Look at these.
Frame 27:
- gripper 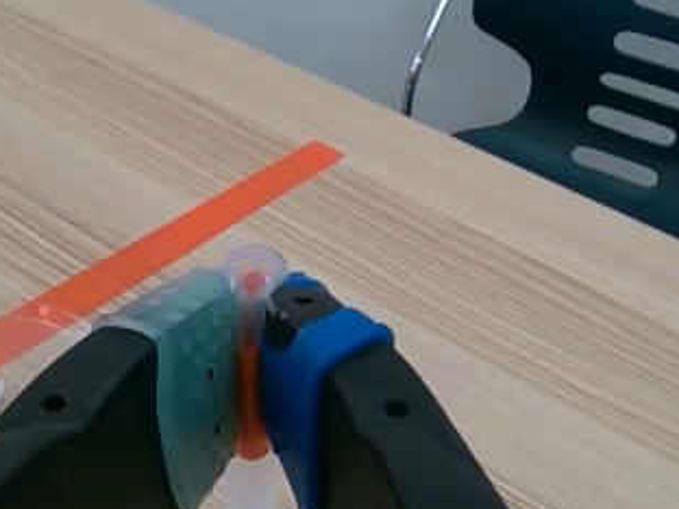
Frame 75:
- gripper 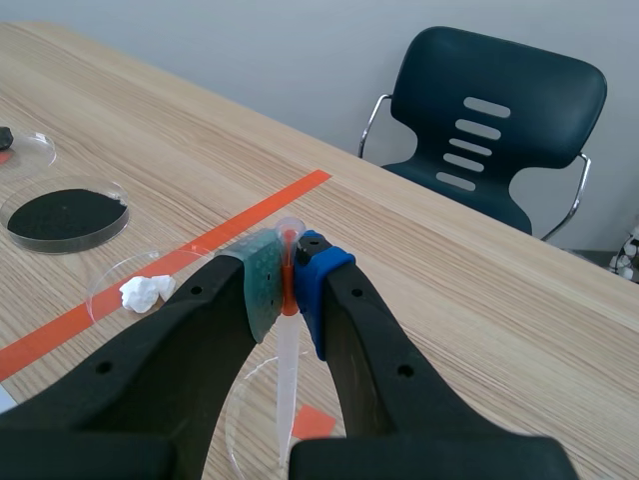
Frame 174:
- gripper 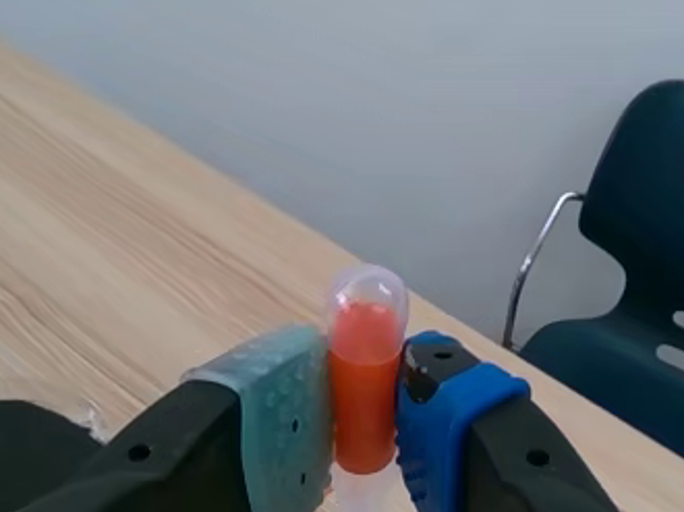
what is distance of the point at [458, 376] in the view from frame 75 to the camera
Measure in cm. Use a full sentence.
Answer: The estimated depth of the point at [458, 376] in the view from frame 75 from the camera is 25.8 centimetres.
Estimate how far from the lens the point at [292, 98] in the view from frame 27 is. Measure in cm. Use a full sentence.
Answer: The range from the camera to the point at [292, 98] in the view from frame 27 is 47.3 centimetres.
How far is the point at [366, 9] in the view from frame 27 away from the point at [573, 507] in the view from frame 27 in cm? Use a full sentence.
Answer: Going straight from the point at [366, 9] in the view from frame 27 to the point at [573, 507] in the view from frame 27 covers 89.3 centimetres.
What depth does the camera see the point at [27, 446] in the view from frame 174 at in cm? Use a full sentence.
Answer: Seen from the camera, the point at [27, 446] in the view from frame 174 lies at a depth of 38.6 centimetres.
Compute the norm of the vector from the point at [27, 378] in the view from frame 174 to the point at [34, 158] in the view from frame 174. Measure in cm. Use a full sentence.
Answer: A straight line from the point at [27, 378] in the view from frame 174 to the point at [34, 158] in the view from frame 174 would be 25.4 centimetres long.
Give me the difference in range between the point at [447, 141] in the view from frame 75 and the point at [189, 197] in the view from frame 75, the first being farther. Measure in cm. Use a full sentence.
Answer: Behind the point at [189, 197] in the view from frame 75, at a greater camera distance, sits the point at [447, 141] in the view from frame 75, by 65.2 centimetres.
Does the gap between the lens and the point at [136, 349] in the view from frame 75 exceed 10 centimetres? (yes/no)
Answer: No.
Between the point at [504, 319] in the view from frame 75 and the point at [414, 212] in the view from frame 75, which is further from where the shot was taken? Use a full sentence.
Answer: Seen from the camera, of the point at [414, 212] in the view from frame 75 and the point at [504, 319] in the view from frame 75 the further one is the point at [414, 212] in the view from frame 75.
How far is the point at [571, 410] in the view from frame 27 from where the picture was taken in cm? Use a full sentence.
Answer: The depth at the point at [571, 410] in the view from frame 27 is 31.4 centimetres.
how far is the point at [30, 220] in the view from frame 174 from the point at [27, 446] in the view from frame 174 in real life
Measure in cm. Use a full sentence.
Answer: The 3D distance between the point at [27, 446] in the view from frame 174 and the point at [30, 220] in the view from frame 174 comes to 21.3 centimetres.
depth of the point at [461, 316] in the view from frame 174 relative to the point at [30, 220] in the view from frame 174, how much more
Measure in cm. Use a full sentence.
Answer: The point at [461, 316] in the view from frame 174 is farther from the camera than the point at [30, 220] in the view from frame 174 by 67.6 centimetres.
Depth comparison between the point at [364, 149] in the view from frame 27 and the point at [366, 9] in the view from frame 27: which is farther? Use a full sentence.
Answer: Of the point at [364, 149] in the view from frame 27 and the point at [366, 9] in the view from frame 27, the one with the larger depth is the point at [366, 9] in the view from frame 27.
